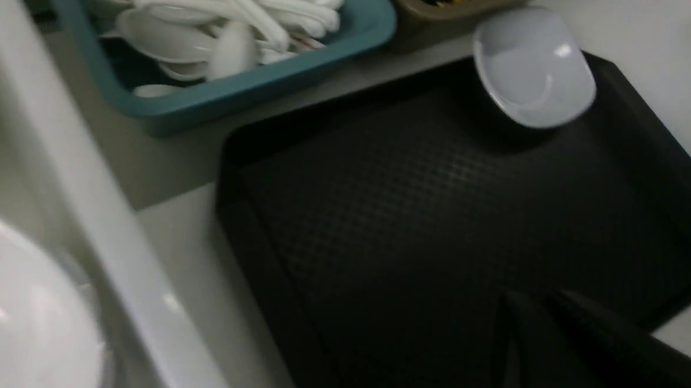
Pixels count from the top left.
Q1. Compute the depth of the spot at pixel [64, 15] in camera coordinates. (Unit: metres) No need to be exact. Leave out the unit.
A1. 0.34

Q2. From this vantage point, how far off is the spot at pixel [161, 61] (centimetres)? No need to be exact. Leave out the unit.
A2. 42

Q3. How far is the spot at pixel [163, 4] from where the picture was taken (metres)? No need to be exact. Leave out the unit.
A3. 0.40

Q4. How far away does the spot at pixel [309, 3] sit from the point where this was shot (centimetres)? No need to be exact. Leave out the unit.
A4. 42

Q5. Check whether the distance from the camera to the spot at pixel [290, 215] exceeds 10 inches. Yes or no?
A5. yes

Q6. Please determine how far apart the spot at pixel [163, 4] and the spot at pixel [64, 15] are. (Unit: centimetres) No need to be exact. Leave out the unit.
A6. 8

